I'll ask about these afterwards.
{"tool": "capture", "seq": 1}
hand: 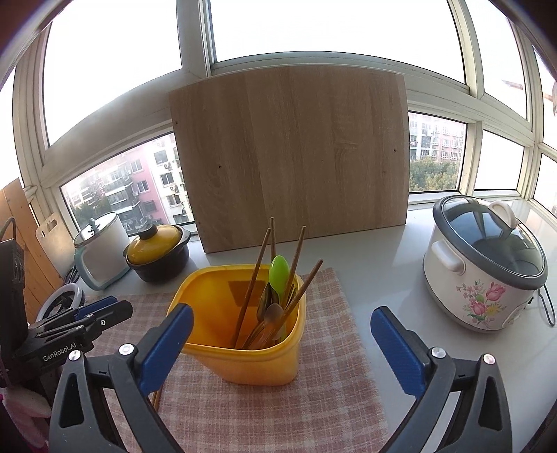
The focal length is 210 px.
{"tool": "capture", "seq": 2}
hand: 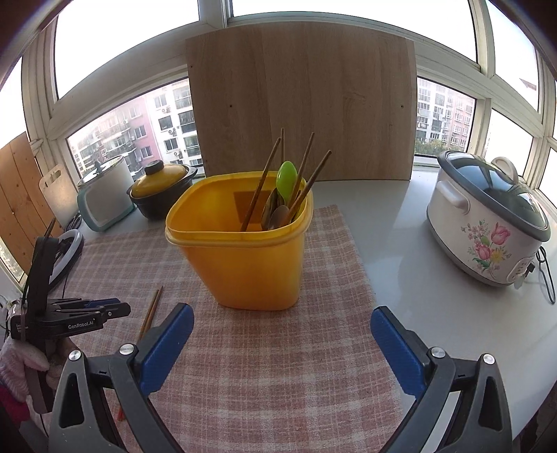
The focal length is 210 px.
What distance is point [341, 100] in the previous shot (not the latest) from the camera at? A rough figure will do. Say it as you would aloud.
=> three hundred seventy-five millimetres
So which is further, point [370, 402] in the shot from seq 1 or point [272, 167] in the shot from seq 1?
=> point [272, 167] in the shot from seq 1
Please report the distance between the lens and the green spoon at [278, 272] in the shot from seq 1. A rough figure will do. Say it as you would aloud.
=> two hundred thirty-two millimetres
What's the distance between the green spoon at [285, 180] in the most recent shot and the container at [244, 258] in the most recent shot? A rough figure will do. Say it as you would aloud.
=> one hundred one millimetres
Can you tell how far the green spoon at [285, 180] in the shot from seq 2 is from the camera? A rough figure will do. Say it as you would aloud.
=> two hundred twenty-nine millimetres
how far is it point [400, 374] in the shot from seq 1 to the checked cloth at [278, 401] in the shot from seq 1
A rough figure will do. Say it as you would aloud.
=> two hundred twenty-nine millimetres
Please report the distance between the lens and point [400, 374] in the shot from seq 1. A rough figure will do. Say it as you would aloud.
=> sixty-nine millimetres
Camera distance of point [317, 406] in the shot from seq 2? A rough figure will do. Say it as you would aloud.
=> one hundred seventy-three millimetres
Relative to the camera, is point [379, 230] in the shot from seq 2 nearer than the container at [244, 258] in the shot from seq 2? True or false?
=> false
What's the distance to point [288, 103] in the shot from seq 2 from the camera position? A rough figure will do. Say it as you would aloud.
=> four hundred millimetres
